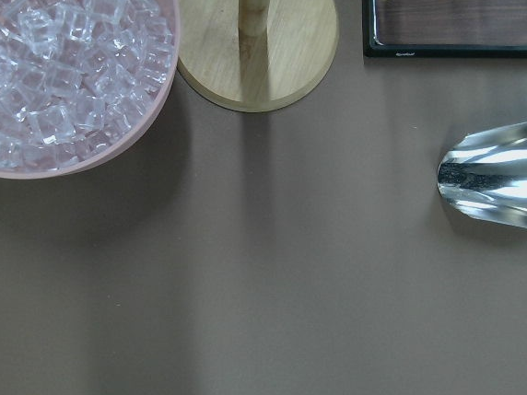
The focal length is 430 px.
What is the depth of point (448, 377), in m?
0.36
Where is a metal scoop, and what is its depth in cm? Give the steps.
Location: (490, 178)
Endpoints: (481, 132), (481, 219)
Apparent span = 219 − 132 = 87 px
Physical span ≈ 7.5 cm
Distance = focal length × physical span ÷ apparent span = 430 × 7.5 ÷ 87 = 37.1 cm
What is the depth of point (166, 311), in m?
0.36
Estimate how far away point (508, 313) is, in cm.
36.8
